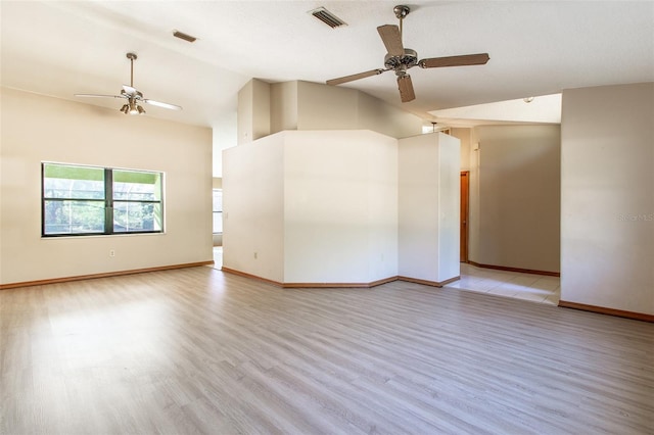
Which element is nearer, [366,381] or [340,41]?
[366,381]

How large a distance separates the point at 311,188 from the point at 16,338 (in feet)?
12.3

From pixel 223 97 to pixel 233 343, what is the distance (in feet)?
15.8

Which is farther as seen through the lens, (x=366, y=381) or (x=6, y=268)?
(x=6, y=268)

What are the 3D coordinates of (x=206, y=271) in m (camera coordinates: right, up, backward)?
(-2.53, -1.13, -6.50)

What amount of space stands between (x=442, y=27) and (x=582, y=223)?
10.2ft

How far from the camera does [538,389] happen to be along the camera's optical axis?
2.16 m

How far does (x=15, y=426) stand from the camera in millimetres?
1772

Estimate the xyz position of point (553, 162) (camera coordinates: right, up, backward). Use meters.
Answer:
(4.51, 1.09, -6.16)

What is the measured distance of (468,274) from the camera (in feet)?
20.2

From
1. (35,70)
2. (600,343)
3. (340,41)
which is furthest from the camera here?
(35,70)

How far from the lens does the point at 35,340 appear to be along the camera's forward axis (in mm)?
2961

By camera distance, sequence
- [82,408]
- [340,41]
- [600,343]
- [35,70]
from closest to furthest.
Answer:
1. [82,408]
2. [600,343]
3. [340,41]
4. [35,70]

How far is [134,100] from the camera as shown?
165 inches

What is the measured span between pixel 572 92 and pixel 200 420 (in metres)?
5.51

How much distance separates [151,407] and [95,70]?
16.5ft

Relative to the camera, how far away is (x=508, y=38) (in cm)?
334

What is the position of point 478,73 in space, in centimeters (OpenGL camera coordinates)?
(206, 197, -420)

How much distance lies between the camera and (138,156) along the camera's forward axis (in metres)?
6.27

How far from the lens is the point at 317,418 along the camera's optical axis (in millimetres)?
1857

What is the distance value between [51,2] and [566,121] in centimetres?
635

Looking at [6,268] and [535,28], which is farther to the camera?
[6,268]

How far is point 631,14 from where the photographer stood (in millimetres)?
2766
